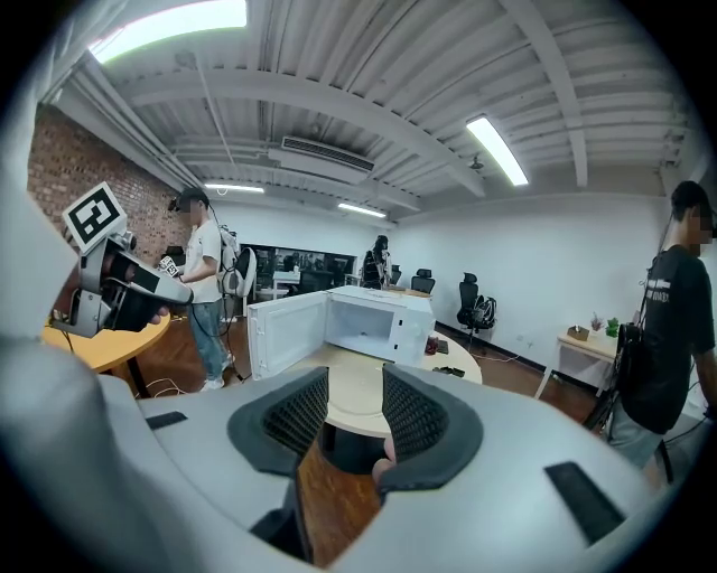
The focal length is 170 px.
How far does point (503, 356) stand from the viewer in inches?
79.99

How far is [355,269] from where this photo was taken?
5.165m

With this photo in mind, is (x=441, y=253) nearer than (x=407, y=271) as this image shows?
Yes

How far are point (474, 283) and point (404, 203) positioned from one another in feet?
7.628

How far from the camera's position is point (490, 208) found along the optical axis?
2.335 metres

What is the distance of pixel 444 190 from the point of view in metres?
3.117

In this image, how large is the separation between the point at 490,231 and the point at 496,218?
0.240 metres

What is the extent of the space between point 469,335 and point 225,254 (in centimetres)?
332.7

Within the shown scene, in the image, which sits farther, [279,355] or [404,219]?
[404,219]

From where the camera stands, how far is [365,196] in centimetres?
391.4

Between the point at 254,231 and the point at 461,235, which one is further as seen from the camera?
the point at 254,231

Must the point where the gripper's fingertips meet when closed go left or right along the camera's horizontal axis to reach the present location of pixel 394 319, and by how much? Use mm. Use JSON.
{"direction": "right", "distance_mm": 156}

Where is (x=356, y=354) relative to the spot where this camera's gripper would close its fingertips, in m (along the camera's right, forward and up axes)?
(0.010, 0.600, -0.251)

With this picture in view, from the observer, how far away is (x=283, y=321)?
49.6 centimetres

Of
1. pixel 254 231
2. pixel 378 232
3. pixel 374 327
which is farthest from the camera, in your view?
pixel 378 232

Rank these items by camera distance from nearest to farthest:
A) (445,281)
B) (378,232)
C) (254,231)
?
(445,281)
(254,231)
(378,232)

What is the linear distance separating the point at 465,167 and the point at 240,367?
394.1 centimetres

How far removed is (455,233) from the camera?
3000mm

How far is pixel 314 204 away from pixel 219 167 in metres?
2.369

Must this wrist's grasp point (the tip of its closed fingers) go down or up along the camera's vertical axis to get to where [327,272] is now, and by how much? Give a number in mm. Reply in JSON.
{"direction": "up", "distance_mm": 229}

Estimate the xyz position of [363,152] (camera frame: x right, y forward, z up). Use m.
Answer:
(0.122, 2.366, 2.174)

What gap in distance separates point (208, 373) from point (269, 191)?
4.081m

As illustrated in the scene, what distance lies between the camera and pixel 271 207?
3899 millimetres

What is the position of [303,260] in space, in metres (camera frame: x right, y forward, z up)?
(-1.468, 4.534, 0.680)

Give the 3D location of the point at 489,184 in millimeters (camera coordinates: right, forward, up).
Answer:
(2334, 2257, 1773)

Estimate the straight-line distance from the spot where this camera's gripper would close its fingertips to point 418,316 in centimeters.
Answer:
51.6

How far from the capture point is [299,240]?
4374 millimetres
